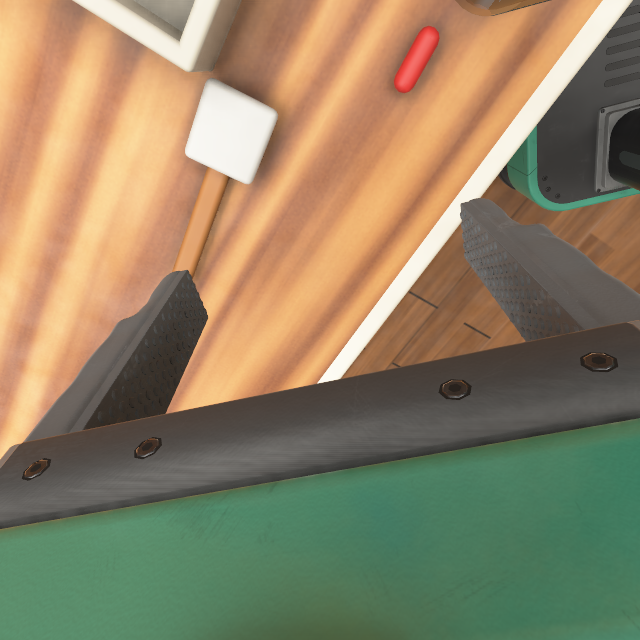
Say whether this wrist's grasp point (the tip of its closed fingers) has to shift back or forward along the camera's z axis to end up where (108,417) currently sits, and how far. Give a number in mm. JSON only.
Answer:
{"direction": "back", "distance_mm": 70}

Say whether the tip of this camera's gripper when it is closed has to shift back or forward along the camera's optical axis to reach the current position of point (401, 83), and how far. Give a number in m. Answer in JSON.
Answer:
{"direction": "forward", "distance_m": 0.058}

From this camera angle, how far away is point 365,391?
0.239 feet

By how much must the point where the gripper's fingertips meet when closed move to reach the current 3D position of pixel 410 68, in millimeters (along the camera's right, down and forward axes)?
(46, -110, 54)

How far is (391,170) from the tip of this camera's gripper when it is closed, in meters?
0.12

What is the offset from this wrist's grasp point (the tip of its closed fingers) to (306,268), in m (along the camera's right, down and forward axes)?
(-0.012, -0.012, 0.124)

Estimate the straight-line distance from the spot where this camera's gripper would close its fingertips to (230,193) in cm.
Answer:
12.8

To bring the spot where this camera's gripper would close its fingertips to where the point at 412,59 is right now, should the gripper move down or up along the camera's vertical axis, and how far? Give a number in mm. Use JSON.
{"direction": "up", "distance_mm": 114}

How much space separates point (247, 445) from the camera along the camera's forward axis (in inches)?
2.71

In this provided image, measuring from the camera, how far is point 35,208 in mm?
289

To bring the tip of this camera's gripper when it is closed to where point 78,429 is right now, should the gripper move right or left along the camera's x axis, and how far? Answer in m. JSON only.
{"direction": "left", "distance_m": 0.058}

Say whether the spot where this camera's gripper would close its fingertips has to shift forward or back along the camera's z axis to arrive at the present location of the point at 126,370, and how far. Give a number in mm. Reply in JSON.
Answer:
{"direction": "back", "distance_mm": 58}

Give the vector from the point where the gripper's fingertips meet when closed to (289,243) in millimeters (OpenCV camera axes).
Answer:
(-23, -28, 115)

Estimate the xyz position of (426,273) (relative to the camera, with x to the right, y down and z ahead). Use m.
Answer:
(0.266, -0.116, 1.124)

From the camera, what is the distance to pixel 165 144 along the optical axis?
0.882 ft

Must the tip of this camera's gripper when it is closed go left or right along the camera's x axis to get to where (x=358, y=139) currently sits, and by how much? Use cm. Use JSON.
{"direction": "right", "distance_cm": 2.0}

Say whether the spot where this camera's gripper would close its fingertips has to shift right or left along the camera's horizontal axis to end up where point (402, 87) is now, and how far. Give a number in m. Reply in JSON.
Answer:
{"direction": "right", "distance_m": 0.042}

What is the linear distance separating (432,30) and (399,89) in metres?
0.03
